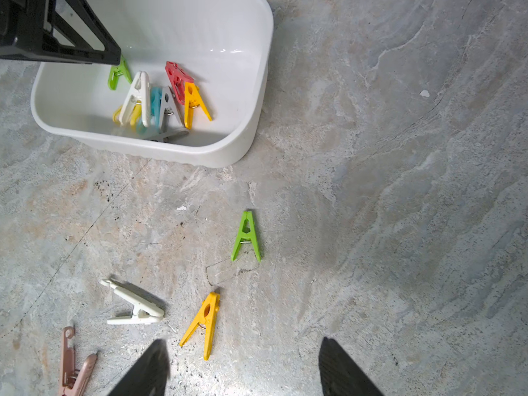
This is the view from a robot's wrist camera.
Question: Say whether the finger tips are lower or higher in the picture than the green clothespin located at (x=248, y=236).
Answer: lower

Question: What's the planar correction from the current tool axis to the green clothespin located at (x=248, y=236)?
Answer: 8 millimeters to the right, then 39 millimeters down

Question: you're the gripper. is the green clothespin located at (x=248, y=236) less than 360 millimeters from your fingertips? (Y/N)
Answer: Y

